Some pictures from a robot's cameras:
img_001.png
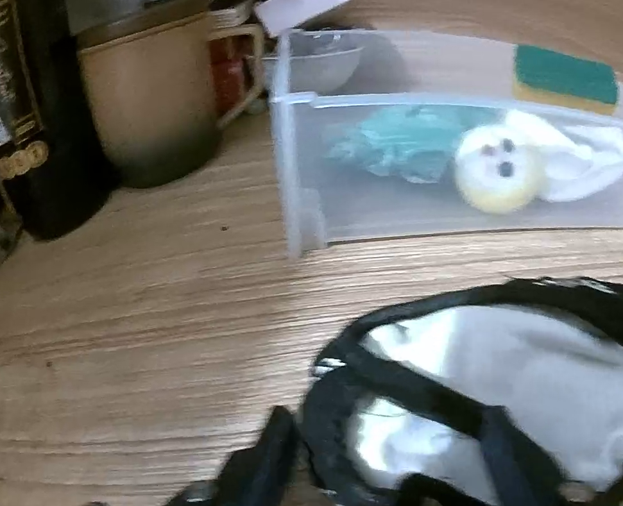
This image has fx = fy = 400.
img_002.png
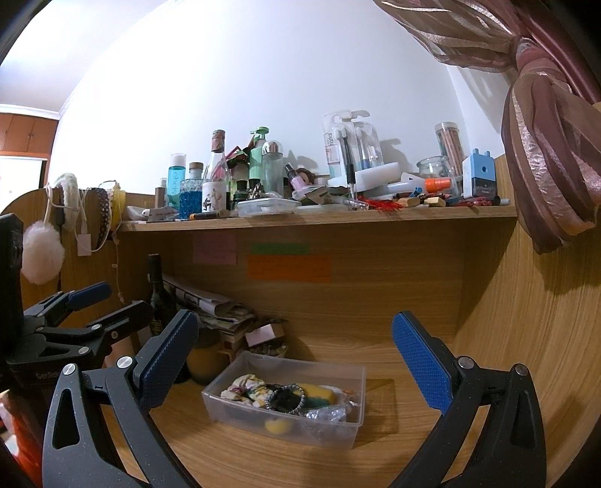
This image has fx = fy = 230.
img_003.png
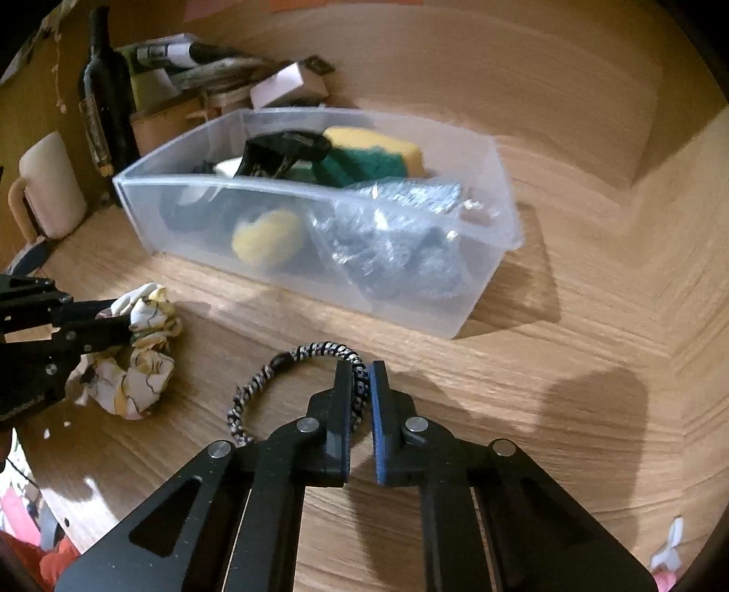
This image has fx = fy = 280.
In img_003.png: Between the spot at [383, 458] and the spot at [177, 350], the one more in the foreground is the spot at [383, 458].
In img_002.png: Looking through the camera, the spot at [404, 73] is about 16 inches away.
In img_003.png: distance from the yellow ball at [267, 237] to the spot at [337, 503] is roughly 5 inches
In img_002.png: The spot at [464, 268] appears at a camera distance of 16 inches.
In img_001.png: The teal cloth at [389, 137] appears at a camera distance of 6 inches.
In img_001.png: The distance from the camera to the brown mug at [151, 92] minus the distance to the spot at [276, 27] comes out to -3 inches.
